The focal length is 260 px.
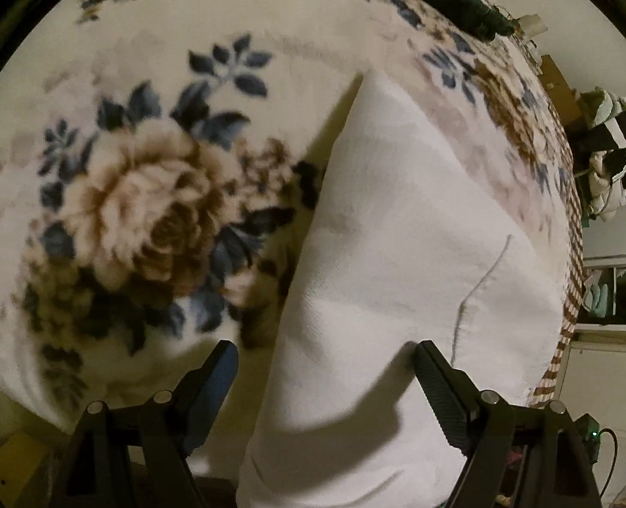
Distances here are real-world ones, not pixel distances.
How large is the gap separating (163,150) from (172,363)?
10.2cm

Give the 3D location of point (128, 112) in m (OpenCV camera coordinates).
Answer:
(-0.094, -0.073, 0.094)

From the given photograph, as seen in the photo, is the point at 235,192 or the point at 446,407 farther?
the point at 235,192

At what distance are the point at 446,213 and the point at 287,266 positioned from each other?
8.2 centimetres

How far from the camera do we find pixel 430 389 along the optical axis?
0.09 metres

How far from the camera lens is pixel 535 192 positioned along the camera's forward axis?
0.20m

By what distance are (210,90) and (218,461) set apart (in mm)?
198

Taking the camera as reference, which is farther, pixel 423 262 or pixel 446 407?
pixel 423 262

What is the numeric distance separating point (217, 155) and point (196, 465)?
0.17 metres

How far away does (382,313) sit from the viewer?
0.363ft

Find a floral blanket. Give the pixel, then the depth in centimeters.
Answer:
(142, 203), 10.3 centimeters

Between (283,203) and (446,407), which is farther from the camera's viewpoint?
(283,203)

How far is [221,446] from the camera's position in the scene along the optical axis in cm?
10.8

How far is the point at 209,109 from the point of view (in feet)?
0.35

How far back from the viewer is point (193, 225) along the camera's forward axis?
0.372 feet

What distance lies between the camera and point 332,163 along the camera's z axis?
0.11 metres

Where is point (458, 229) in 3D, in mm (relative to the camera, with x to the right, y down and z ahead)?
(74, -14, 118)

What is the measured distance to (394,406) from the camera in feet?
0.35
